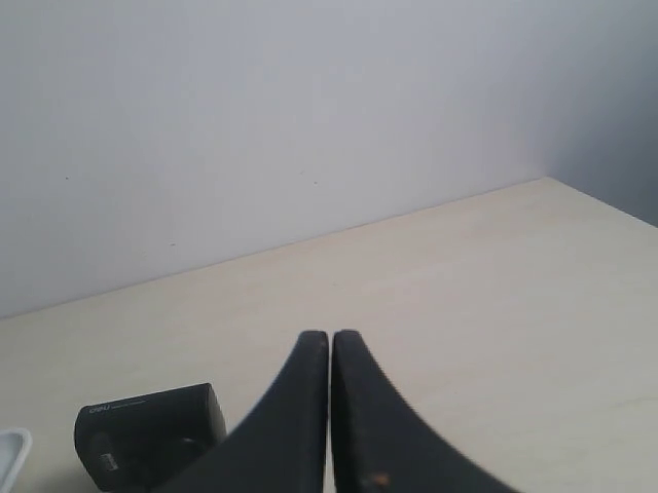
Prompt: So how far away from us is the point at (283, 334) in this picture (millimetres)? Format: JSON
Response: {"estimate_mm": 502}

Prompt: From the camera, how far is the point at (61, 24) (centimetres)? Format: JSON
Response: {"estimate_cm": 52.4}

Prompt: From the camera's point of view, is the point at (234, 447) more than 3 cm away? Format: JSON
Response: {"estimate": true}

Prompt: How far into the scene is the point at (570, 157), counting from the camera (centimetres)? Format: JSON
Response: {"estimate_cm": 72.2}

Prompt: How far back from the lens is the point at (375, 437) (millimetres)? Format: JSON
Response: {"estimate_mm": 74}

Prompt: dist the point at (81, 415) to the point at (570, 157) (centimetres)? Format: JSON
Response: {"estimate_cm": 67.4}

